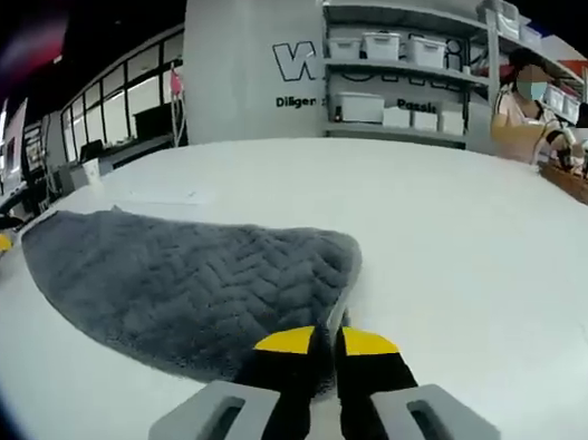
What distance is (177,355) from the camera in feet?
0.375

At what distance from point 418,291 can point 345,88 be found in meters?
2.462

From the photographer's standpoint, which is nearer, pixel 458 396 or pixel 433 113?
pixel 458 396

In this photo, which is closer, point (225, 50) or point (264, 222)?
point (264, 222)

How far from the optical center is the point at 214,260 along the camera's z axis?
7.61 inches

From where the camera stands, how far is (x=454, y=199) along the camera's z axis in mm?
308

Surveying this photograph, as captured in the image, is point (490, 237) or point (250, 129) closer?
point (490, 237)

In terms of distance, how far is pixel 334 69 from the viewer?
6.720 feet

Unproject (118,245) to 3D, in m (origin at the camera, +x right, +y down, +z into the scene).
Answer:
(-0.205, 0.029, 0.218)

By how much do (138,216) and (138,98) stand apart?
4430 millimetres

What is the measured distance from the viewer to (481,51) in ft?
4.761

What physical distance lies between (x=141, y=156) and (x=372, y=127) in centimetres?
231.3

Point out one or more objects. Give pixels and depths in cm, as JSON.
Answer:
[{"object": "towel", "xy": [184, 283], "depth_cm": 16.8}]

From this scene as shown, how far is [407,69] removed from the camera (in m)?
1.468

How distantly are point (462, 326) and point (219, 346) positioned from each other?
16.1 centimetres

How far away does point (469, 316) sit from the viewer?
5.01 inches

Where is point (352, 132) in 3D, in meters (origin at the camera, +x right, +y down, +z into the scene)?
(0.568, -0.889, 2.211)

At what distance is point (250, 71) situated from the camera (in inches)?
88.44
